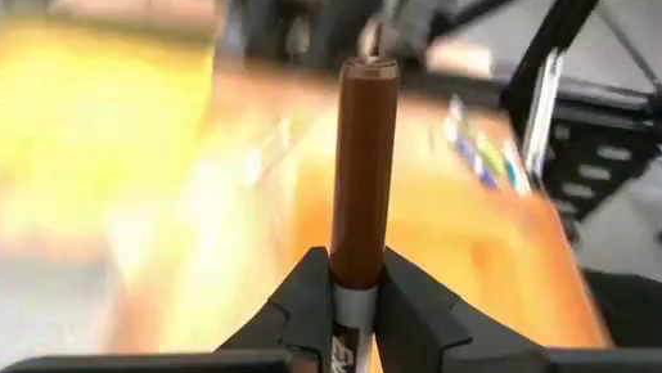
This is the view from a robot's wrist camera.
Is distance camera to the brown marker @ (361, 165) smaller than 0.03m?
Nope
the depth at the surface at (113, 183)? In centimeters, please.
40.7cm
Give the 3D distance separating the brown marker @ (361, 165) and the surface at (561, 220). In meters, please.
0.387m
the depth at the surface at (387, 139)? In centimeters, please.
8.3cm
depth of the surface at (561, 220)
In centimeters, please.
40.5cm
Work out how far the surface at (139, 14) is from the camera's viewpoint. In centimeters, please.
51.6cm
